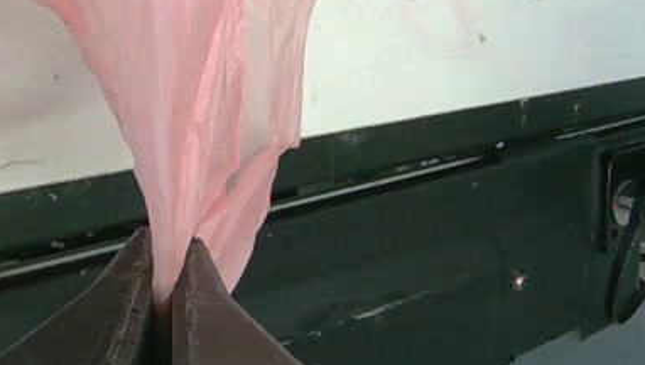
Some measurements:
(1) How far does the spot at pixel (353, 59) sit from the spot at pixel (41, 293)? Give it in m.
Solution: 0.184
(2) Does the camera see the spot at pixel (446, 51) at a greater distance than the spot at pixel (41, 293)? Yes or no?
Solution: yes
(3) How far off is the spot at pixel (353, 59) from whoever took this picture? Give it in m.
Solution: 0.363
